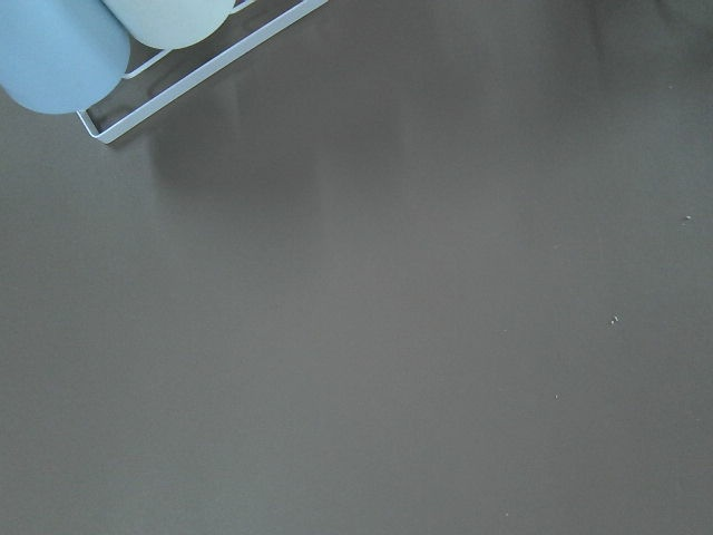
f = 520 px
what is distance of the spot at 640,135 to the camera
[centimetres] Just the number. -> 34.8
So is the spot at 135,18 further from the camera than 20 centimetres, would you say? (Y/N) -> Y
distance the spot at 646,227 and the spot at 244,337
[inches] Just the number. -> 11.1
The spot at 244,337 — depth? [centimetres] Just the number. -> 35.9
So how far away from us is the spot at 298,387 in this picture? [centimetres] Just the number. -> 35.5
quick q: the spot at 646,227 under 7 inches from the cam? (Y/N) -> N
